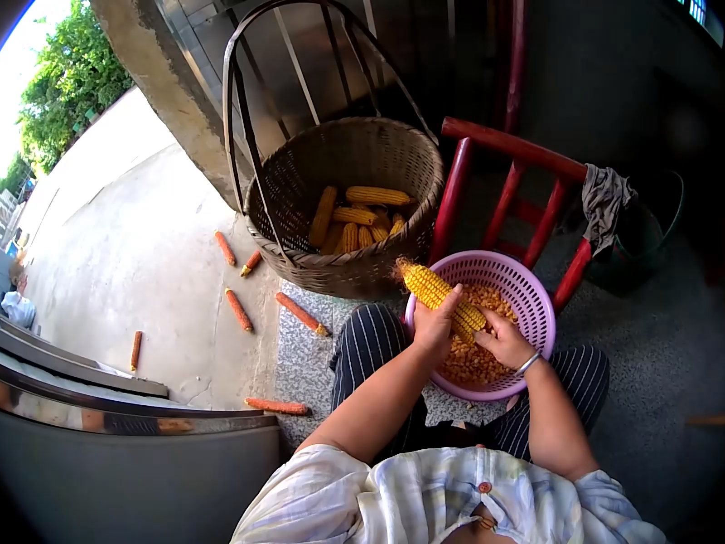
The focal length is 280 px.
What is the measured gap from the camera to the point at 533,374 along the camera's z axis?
32.4cm

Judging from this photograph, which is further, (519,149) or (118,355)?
(118,355)

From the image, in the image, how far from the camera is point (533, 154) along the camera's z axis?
14.76 inches

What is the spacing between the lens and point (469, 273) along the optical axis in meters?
0.56

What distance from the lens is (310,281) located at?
1.917ft

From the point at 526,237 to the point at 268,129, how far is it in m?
0.76

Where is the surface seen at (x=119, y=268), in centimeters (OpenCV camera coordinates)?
(-150.4, -1.0, 123.3)

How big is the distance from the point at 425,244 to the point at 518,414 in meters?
0.39

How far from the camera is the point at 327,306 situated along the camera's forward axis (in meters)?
0.92

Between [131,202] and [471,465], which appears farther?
[131,202]

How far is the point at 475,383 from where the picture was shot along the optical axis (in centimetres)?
48.9

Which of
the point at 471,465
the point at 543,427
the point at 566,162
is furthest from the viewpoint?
the point at 566,162

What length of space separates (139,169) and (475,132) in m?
2.62

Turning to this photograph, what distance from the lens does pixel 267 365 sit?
0.87 m

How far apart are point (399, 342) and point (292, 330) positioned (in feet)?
1.91

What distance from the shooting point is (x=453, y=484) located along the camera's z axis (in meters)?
0.20

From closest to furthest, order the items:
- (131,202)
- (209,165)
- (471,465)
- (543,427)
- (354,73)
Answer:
(471,465) < (543,427) < (354,73) < (209,165) < (131,202)

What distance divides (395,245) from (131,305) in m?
1.43

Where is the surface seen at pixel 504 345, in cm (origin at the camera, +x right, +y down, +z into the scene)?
(20.6, 10.9, 35.9)

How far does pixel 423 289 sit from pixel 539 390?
0.785 feet

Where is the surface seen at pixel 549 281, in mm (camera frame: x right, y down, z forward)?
(654, 39, 822)

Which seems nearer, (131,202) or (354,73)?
(354,73)

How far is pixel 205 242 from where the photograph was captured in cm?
115.0
